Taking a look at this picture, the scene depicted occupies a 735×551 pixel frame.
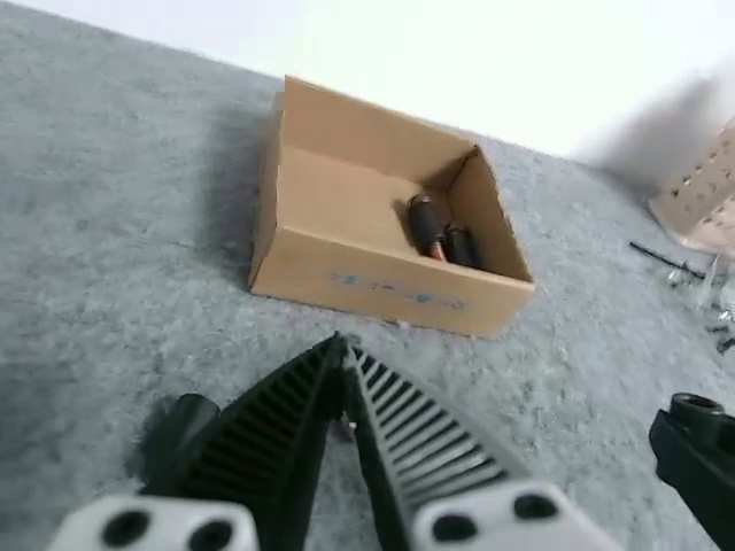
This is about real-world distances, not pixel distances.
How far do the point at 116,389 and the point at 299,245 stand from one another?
99 mm

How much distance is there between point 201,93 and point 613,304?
0.352 metres

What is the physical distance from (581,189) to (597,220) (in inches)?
1.89

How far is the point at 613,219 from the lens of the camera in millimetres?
513

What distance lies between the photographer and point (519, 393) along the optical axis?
301 mm

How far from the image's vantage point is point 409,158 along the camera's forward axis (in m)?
0.392

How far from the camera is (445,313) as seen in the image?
29.7cm

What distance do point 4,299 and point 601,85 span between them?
51.9 centimetres

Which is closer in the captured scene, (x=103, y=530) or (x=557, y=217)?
(x=103, y=530)

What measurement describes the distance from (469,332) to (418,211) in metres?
0.094

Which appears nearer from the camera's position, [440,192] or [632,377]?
[632,377]

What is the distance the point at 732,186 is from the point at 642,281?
159mm

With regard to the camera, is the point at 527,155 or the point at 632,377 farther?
the point at 527,155

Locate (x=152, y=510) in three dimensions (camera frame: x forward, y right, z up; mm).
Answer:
(75, -31, -33)

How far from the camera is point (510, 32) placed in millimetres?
449

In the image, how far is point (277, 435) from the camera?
99 mm

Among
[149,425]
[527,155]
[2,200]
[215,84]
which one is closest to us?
[149,425]

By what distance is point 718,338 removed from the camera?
438mm

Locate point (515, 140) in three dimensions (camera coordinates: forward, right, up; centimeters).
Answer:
(54.0, 15.3, 14.2)

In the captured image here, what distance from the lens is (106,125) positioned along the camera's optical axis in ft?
1.038

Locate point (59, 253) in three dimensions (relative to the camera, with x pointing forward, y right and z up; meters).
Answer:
(0.244, -0.145, 0.011)

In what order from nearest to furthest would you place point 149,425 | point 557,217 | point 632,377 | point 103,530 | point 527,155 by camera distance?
1. point 103,530
2. point 149,425
3. point 632,377
4. point 557,217
5. point 527,155

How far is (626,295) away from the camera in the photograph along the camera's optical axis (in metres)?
0.425
